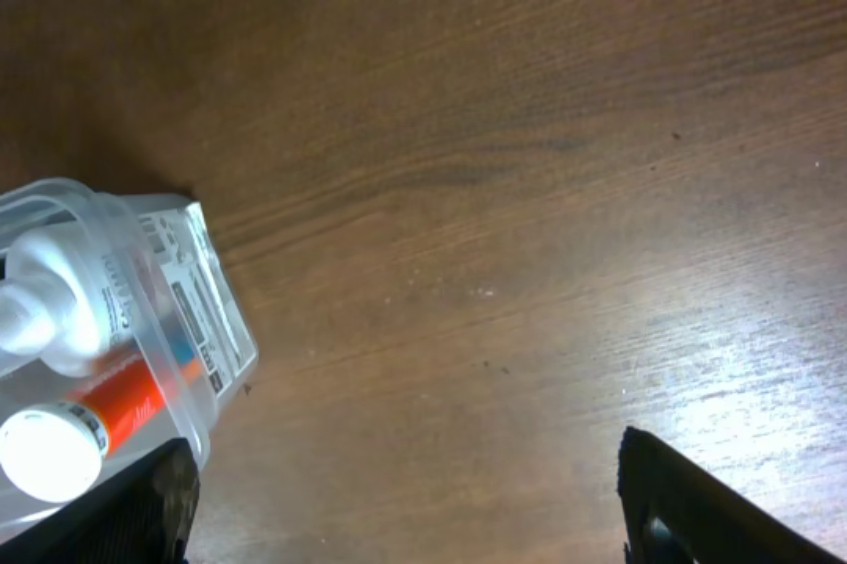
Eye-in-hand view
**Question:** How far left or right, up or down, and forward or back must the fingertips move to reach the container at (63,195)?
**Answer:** Left 119 millimeters; up 23 millimeters; forward 108 millimeters.

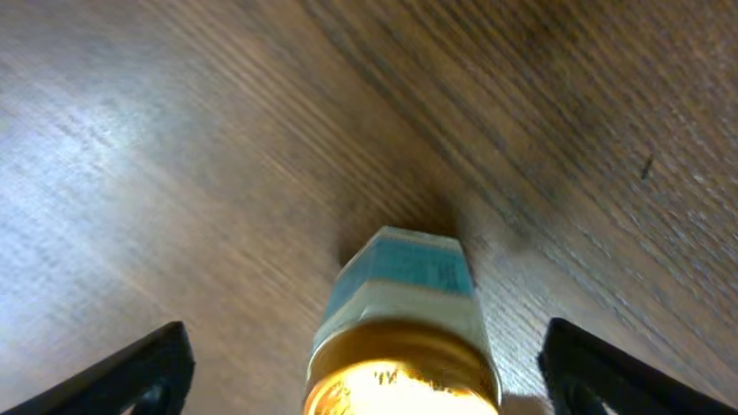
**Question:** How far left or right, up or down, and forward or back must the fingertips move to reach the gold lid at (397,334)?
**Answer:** Right 6 millimeters; up 21 millimeters; back 19 millimeters.

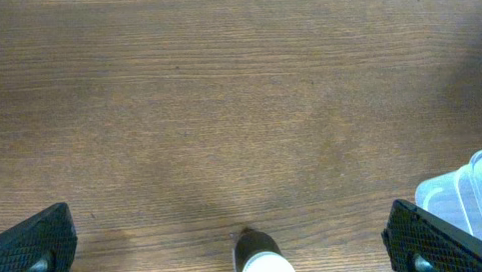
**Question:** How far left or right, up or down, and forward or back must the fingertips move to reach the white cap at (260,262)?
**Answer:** Right 16 millimeters; down 84 millimeters; forward 51 millimeters.

